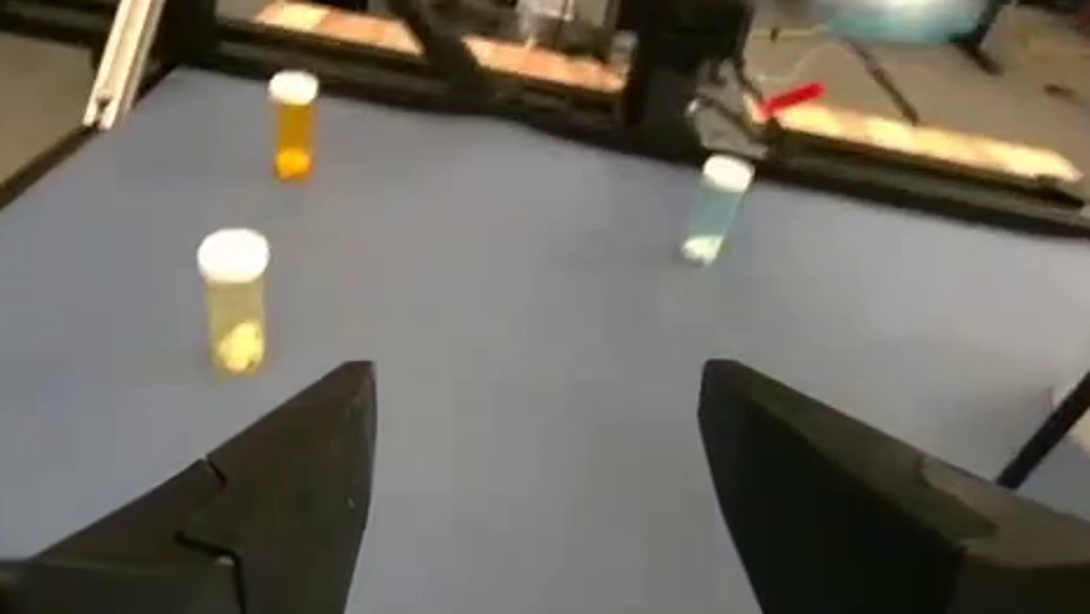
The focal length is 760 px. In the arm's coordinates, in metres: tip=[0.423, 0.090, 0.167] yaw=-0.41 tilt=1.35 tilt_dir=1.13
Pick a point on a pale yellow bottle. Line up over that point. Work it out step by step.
Pale yellow bottle: at (233, 251)
Spot straight below the gripper: below the picture
Gap right in the picture ≈ -0.101 m
Gap up in the picture ≈ 0.185 m
Picture right, in the arm's axes = (cos(yaw), sin(yaw)) = (cos(-0.41), sin(-0.41)) = (0.917, -0.399)
Picture up, in the arm's axes = (-sin(yaw), cos(yaw)) = (0.399, 0.917)
Move = gap right * picture right + gap up * picture up = -0.101 * (0.917, -0.399) + 0.185 * (0.399, 0.917) = (-0.019, 0.210) m
New position = tip + move = (0.423, 0.090) + (-0.019, 0.210) = (0.404, 0.300) m
Length of the move = sqrt((-0.019)^2 + 0.210^2) = 0.211 m
Lined up already (within 0.02 m)? 0.211 >= 0.02, so no
